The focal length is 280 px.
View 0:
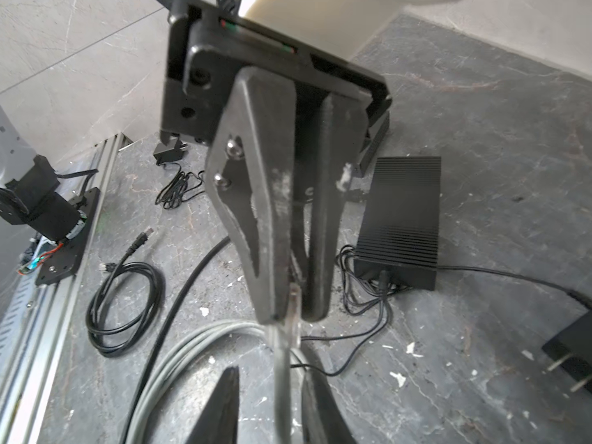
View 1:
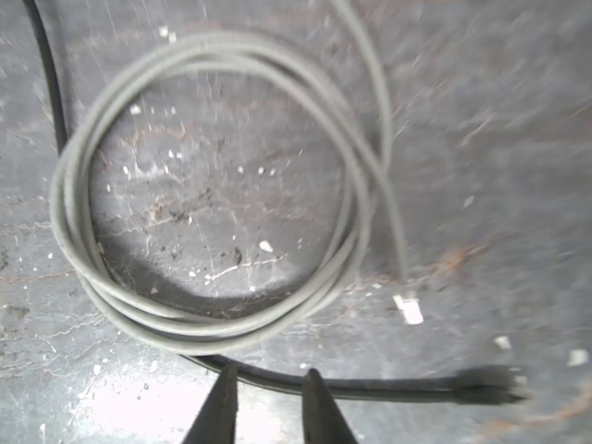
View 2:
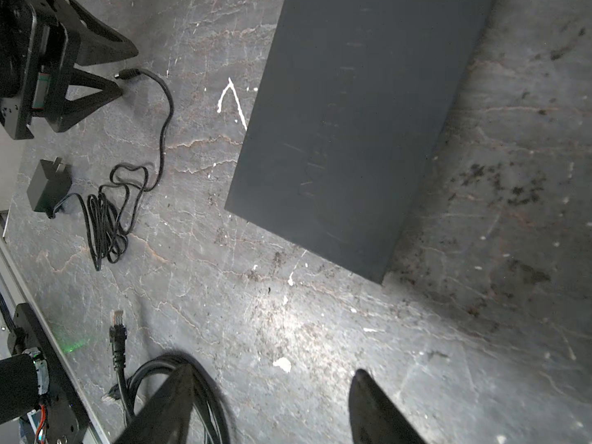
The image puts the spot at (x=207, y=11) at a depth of 8.7 in.
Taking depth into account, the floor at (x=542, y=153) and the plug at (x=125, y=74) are 13.1 in apart.
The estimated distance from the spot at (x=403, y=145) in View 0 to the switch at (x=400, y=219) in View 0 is 5.8 in.
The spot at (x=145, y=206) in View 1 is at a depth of 6.9 in.
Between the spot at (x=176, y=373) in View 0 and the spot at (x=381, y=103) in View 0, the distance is 11.2 in.
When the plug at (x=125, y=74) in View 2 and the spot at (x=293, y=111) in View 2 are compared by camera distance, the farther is the plug at (x=125, y=74) in View 2.
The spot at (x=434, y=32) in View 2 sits 5.0 in from the camera.
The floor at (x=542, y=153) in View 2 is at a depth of 5.2 in.
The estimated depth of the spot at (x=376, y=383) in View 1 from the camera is 7.2 in.
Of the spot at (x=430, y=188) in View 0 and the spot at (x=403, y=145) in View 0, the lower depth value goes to the spot at (x=430, y=188) in View 0.
